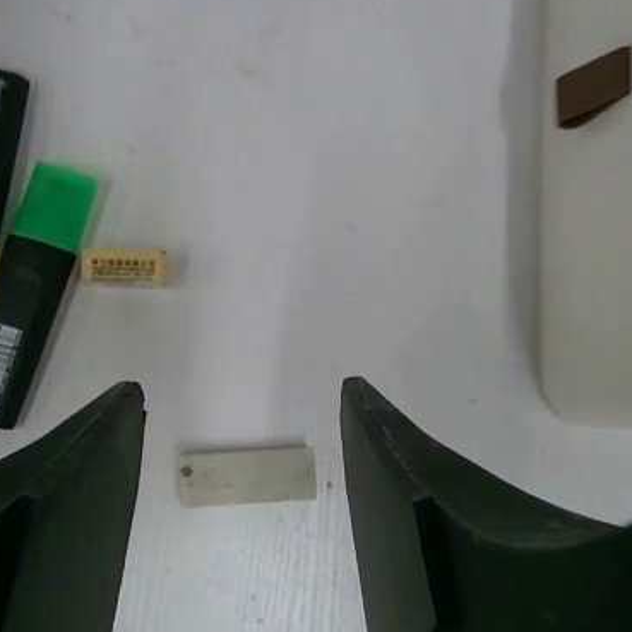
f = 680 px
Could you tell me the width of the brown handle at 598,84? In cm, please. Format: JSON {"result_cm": 2.1}
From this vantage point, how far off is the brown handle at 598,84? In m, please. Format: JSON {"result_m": 0.265}
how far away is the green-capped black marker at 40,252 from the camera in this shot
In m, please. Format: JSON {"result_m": 0.261}
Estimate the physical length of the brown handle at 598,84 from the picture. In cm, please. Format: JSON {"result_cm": 3.2}
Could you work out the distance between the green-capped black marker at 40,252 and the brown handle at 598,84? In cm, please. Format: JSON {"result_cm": 22.8}
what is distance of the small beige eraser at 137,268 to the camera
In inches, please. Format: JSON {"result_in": 10.2}
